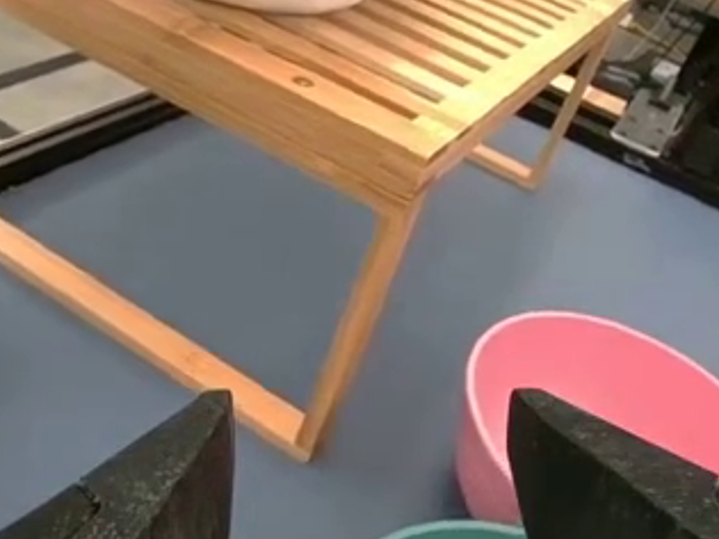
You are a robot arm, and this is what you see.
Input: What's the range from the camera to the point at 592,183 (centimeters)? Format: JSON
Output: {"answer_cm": 69}
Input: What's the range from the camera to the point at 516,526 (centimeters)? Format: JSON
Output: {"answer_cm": 26}
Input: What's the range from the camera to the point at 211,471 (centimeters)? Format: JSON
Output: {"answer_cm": 8}
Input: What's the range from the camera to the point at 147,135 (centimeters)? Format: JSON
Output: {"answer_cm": 52}
